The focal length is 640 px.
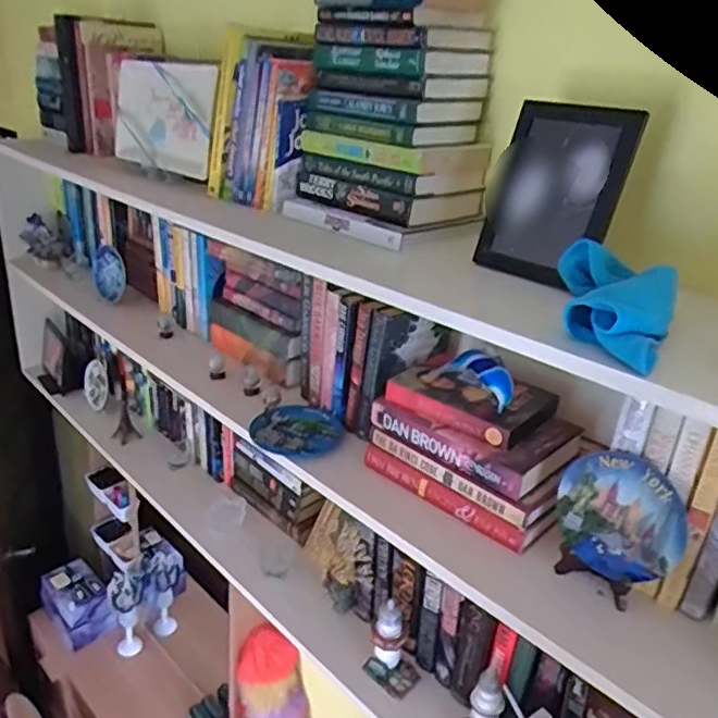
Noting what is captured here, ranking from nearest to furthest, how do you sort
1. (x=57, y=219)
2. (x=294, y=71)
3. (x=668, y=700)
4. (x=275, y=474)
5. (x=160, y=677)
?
(x=668, y=700), (x=294, y=71), (x=275, y=474), (x=57, y=219), (x=160, y=677)

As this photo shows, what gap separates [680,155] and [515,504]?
0.442m

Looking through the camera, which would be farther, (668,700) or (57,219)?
(57,219)

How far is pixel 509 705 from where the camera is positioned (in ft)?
2.767

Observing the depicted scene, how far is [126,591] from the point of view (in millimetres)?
1740

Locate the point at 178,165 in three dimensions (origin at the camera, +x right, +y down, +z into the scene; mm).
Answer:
(-325, -348, 1156)

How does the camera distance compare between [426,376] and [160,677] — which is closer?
[426,376]

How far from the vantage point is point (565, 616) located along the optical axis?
79.1 centimetres

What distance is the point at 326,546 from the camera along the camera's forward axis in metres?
1.058

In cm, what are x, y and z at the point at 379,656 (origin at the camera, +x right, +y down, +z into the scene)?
(3.0, 43.9, 94.6)

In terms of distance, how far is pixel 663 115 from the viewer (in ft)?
2.408

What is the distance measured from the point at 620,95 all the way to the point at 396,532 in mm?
639

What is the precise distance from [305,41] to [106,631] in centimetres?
161.8

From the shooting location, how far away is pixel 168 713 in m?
1.712

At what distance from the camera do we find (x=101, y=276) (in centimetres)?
129.8

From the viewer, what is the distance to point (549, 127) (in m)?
0.735

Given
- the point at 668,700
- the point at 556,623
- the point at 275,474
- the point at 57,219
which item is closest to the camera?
the point at 668,700

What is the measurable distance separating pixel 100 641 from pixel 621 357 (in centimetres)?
175.2

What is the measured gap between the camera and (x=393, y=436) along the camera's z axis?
85.8 centimetres

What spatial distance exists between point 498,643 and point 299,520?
455 millimetres

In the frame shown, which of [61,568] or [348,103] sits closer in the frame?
[348,103]

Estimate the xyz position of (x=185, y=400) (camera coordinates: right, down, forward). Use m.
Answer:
(-0.362, 0.087, 1.338)

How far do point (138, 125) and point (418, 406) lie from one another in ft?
2.331
